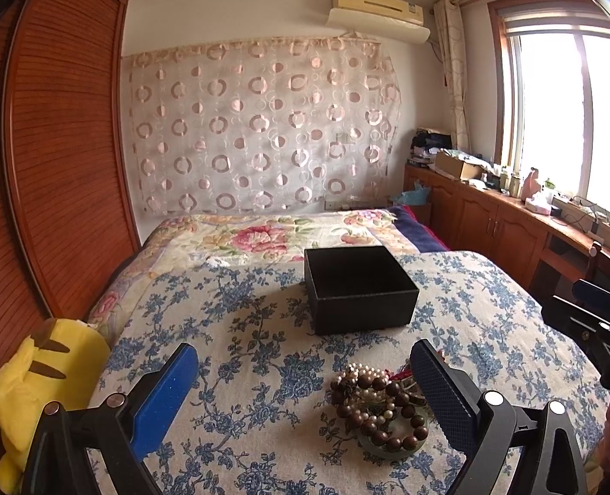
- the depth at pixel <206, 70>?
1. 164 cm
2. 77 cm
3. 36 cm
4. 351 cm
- 1. 164 cm
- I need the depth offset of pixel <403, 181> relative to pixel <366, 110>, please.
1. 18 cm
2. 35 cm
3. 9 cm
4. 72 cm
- 2. 35 cm
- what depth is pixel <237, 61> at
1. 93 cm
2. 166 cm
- 2. 166 cm
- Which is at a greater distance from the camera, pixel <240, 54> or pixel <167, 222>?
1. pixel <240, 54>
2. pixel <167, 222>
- 1. pixel <240, 54>
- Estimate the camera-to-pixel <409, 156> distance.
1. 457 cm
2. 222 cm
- 2. 222 cm
